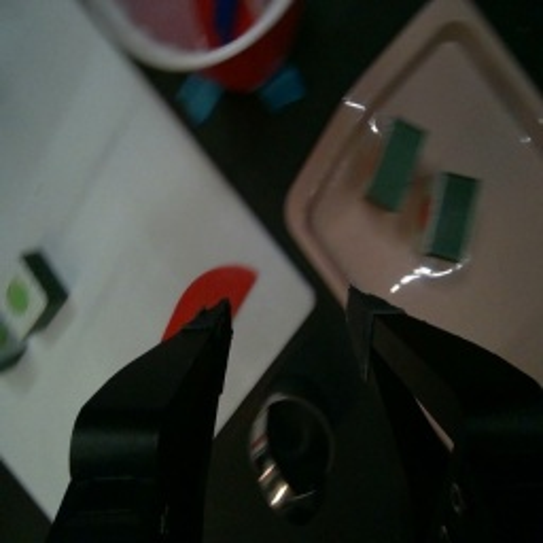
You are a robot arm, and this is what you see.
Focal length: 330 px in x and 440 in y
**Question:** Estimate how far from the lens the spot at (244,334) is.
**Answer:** 0.244 m

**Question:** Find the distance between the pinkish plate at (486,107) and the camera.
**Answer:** 0.203 m

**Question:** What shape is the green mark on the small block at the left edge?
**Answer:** Round, like a dot

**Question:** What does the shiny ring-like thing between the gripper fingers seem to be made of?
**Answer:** Shiny metal

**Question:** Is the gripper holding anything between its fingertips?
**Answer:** No, nothing

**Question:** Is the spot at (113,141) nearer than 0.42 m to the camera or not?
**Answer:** yes

